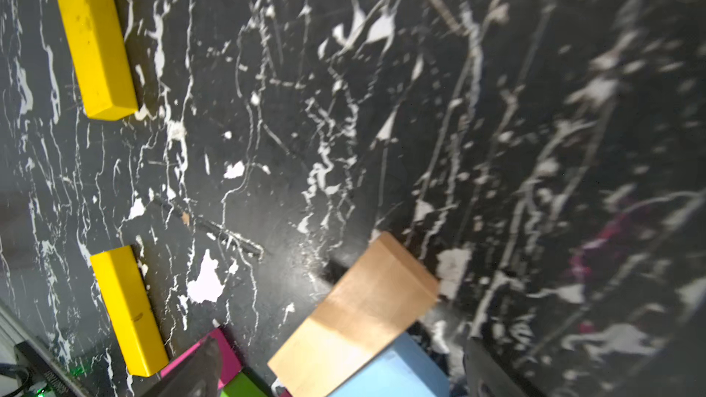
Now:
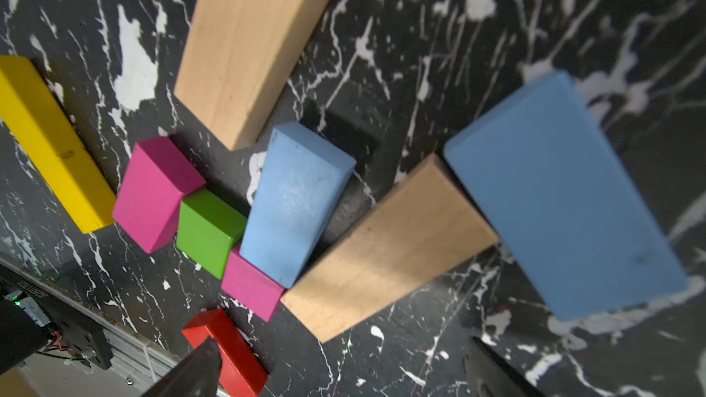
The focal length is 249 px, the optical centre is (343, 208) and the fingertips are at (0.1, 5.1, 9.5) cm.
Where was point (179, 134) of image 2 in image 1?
[228, 329]
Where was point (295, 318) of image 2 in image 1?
out of view
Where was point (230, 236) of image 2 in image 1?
out of view
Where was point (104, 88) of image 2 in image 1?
[179, 282]
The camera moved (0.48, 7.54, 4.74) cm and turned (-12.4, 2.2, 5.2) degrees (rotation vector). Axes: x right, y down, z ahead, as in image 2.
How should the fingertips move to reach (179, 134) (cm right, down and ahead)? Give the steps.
In image 1: (228, 329)
Lens distortion: small, but non-square pixels can throw off triangulation
Depth ~ 11.9 cm
Right of the camera ~ -7.8 cm
Down from the camera ~ -3.3 cm
Offset = (right, down, depth) - fingertips = (-7.8, -3.3, 11.9) - (0.1, 5.1, 9.5) = (-7.9, -8.4, 2.4) cm
Between the fingers? no
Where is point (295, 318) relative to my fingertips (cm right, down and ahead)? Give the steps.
In image 1: out of view, so can't triangulate
Depth ~ 14.2 cm
Right of the camera ~ -2.8 cm
Down from the camera ~ 5.8 cm
Offset = (right, down, depth) - fingertips = (-2.8, 5.8, 14.2) - (0.1, 5.1, 9.5) = (-2.9, 0.7, 4.7) cm
Between the fingers? no
